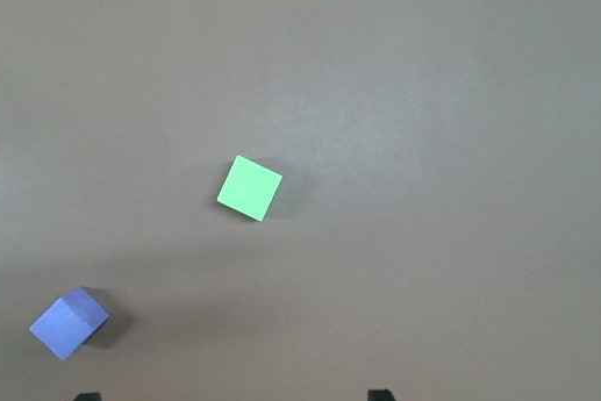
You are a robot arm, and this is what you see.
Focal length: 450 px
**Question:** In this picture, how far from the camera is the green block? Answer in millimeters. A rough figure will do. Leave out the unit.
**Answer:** 540

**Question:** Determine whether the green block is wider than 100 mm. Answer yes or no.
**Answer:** No.

